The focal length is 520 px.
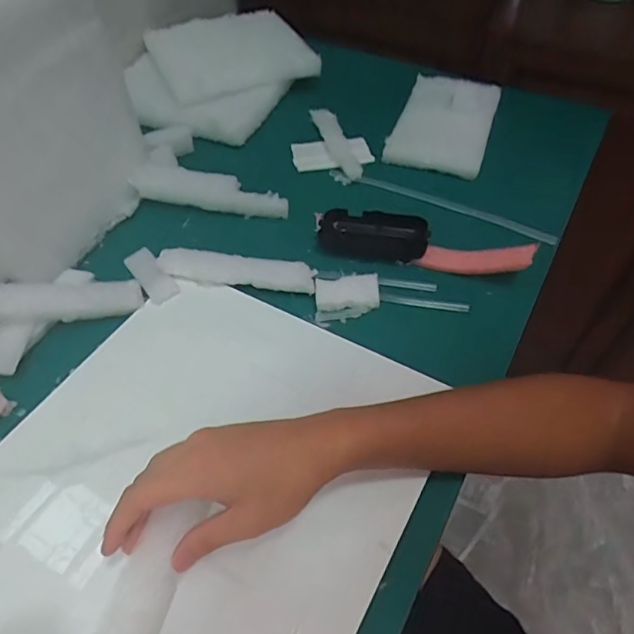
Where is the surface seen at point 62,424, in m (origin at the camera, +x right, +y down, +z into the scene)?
(-0.204, 0.086, 0.417)

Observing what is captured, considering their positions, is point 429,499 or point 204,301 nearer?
point 429,499

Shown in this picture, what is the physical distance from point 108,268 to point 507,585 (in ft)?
3.394

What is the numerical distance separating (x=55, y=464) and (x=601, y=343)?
979mm

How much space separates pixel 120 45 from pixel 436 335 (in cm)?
61.1

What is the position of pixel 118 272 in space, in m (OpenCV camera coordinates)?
(-0.199, -0.044, 0.519)

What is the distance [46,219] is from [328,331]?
0.963 ft

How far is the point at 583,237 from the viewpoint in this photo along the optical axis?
888mm

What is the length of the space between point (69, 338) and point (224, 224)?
20.1cm

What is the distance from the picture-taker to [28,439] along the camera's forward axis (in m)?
0.406

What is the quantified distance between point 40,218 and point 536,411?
466mm

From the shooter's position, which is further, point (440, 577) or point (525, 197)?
point (525, 197)

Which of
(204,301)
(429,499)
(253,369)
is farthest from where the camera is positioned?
(204,301)

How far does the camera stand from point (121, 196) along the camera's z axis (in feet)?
1.840

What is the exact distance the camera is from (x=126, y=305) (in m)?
0.482

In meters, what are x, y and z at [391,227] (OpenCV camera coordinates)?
(0.080, -0.095, 0.554)

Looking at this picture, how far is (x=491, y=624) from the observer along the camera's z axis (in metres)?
0.460

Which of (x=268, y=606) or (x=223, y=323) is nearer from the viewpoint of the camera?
(x=268, y=606)

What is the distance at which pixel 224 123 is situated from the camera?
664 millimetres

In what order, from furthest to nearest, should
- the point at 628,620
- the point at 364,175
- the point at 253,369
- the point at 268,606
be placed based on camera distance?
1. the point at 628,620
2. the point at 364,175
3. the point at 253,369
4. the point at 268,606

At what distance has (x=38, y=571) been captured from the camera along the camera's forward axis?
13.71 inches

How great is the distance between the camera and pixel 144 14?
742 millimetres

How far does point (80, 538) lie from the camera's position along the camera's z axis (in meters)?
0.362
